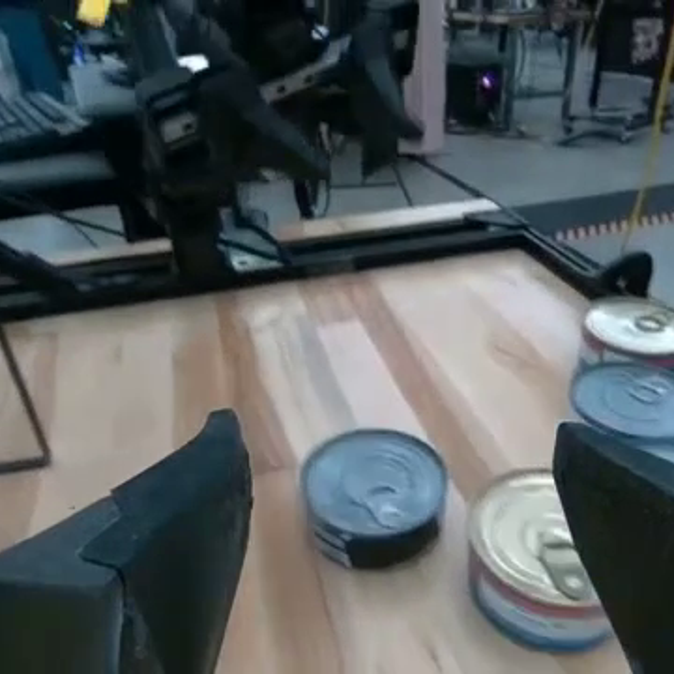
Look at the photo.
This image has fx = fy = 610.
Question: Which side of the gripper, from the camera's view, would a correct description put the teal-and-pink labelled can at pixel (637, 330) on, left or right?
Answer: right

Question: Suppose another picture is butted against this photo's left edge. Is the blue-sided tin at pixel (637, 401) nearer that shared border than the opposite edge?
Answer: no

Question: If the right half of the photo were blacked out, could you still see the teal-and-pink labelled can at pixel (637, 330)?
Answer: no

